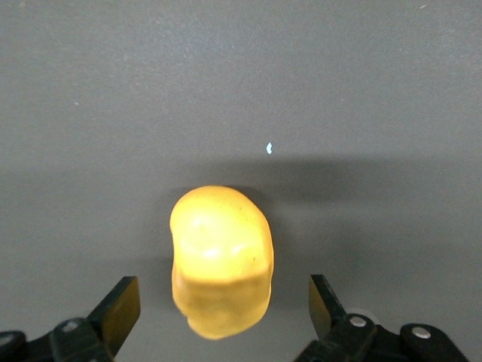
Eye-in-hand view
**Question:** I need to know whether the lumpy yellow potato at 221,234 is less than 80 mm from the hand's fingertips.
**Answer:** yes

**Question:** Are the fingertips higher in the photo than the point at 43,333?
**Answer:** yes

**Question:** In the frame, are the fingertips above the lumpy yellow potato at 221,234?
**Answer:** no

